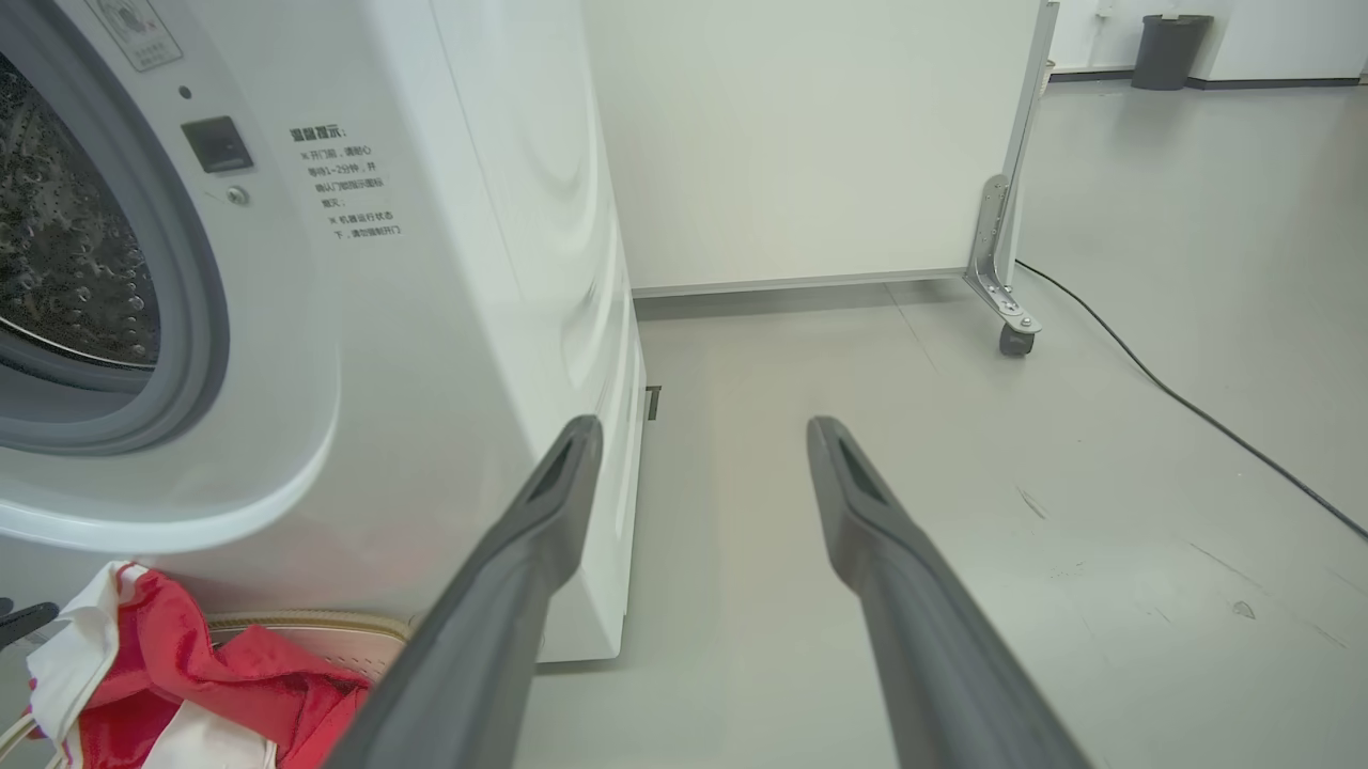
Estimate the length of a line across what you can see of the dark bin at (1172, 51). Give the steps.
Real span ≈ 27.6 cm
Edges: (1139, 45), (1195, 56)
Span in pixels = √((1195 - 1139)² + (56 - 45)²) = 57 px
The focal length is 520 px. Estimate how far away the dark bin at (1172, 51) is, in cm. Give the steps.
Depth = focal length × real span / span in pixels = 520 × 27.6 / 57 = 251.8 cm
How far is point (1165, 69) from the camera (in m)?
2.494
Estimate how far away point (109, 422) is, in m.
0.305
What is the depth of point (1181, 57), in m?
2.440
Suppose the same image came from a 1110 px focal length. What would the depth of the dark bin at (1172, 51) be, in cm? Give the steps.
Depth = focal length × real span / span in pixels = 1110 × 27.6 / 57 = 537.5 cm
